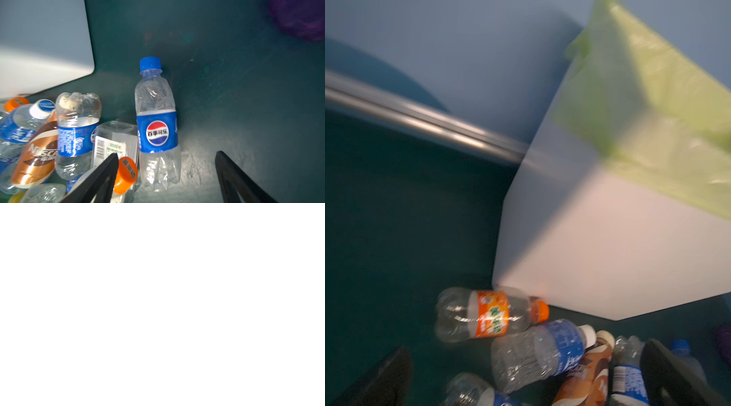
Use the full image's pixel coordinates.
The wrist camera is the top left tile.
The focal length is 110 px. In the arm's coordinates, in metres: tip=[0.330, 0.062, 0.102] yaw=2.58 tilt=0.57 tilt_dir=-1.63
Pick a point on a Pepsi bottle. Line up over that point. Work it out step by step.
Pepsi bottle: pixel (158, 129)
Where the gripper would land: (172, 140)
Error right in the image ~ -0.015 m
Error up in the image ~ 0.013 m
Image right, in the arm's axes = (cos(yaw), sin(yaw)) = (cos(2.58), sin(2.58)) = (-0.846, 0.533)
Image up, in the arm's axes = (-sin(yaw), cos(yaw)) = (-0.533, -0.846)
Move = error right * image right + error up * image up = -0.015 * (-0.846, 0.533) + 0.013 * (-0.533, -0.846) = (0.006, -0.019) m
Target = tip + move = (0.330, 0.062) + (0.006, -0.019) = (0.336, 0.043) m
Length of the move = sqrt(0.006**2 + (-0.019)**2) = 0.01992 m
Lined up to begin with (within 0.02 m)? 0.01992 < 0.02, so yes
